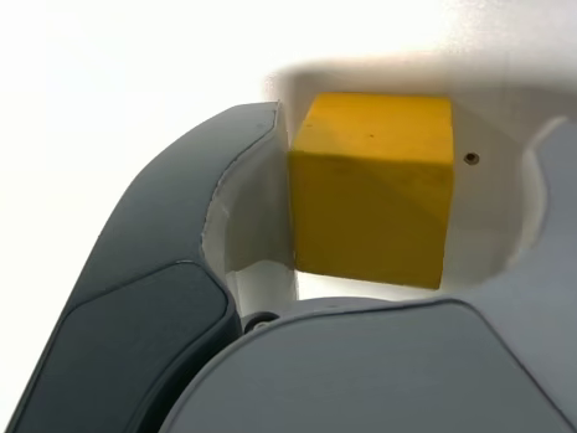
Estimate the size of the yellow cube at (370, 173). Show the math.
Real size ≈ 5.4 cm
Edge pixels: (366, 279), (374, 94)
Size in the image = √((374 − 366)² + (279 − 94)²) = 185 px
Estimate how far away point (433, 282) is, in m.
0.123
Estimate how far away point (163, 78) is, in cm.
16.7
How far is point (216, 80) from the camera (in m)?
0.162
